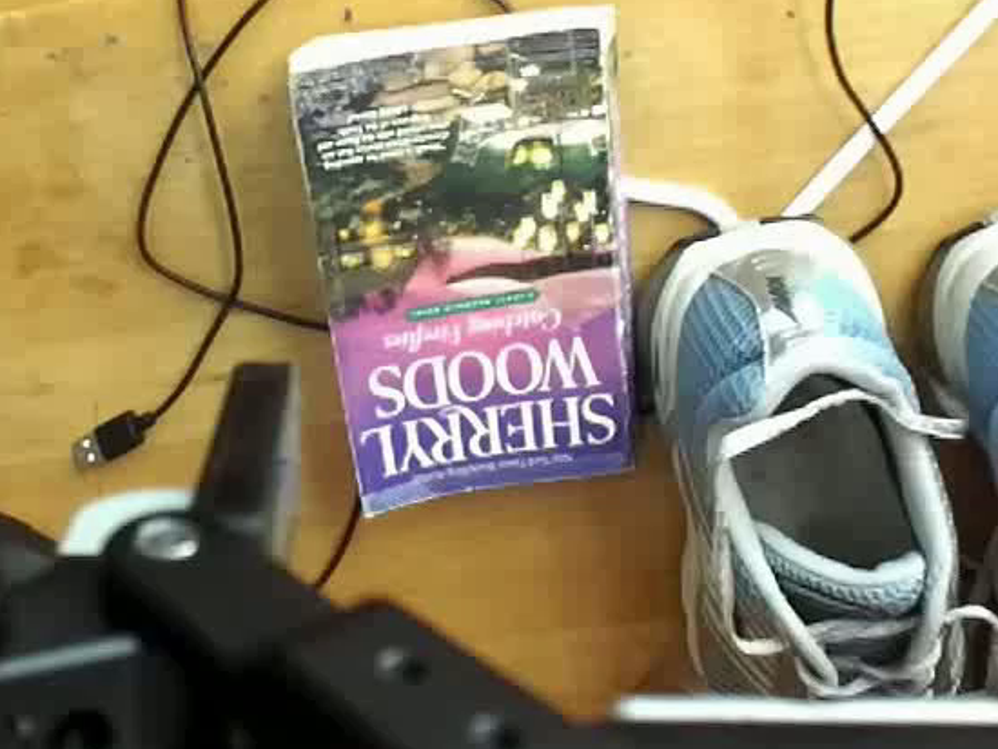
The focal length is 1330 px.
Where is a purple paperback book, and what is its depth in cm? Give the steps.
Pixel: (449, 113)
Edge pixels: (323, 277), (624, 242)
Size in the image = √((624 − 323)² + (277 − 242)²) = 303 px
Actual size ≈ 10.5 cm
Distance = focal length × actual size ÷ size in the image = 1330 × 10.5 ÷ 303 = 46.1 cm
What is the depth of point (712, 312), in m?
0.439
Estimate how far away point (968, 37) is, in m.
0.461
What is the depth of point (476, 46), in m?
0.435
